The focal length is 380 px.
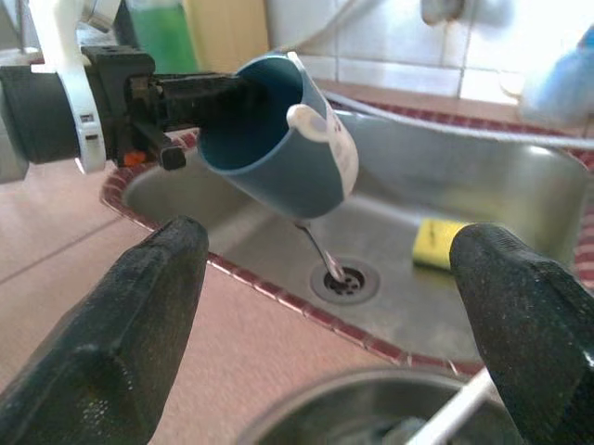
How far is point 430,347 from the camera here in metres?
0.37

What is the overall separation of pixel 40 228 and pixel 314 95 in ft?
0.84

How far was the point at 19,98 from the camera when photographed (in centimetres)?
16.6

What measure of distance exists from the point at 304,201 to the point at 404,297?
0.24 metres

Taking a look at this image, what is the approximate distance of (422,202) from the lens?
0.50m

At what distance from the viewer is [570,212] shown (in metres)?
0.33

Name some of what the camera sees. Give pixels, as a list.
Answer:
- tilted blue ceramic mug (278,133)

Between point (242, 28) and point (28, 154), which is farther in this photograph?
point (242, 28)

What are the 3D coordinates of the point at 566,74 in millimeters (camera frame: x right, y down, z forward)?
(262, -139, 361)

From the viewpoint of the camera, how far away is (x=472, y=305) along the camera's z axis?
0.09 meters

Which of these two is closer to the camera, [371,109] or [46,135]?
[46,135]

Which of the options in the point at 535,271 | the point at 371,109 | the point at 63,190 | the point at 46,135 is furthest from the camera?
the point at 371,109

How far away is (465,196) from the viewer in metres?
0.46

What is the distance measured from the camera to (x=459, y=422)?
13.4 cm

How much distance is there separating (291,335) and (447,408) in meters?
0.09

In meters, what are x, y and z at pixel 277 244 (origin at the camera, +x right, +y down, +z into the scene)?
(-0.025, 0.037, 0.520)

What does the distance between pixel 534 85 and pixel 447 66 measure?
0.12m

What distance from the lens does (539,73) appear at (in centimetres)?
37.8
